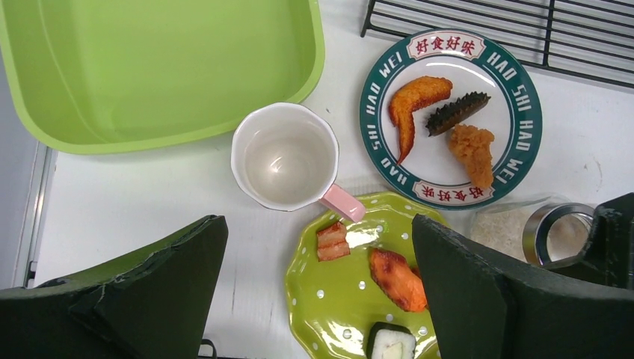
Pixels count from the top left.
Which arrow key, right or left, moves a cursor on this image from the jar toward the pink handle?
Answer: left
Relative to the lime-green tub at (139, 74), is the camera's pointing error a leftward one?
Answer: no
Is the pink handle's pixel column index in the image higher than the jar's?
Answer: no
Would tapping the lime-green tub at (139, 74) from the right move it closer to the middle of the image?
Answer: no
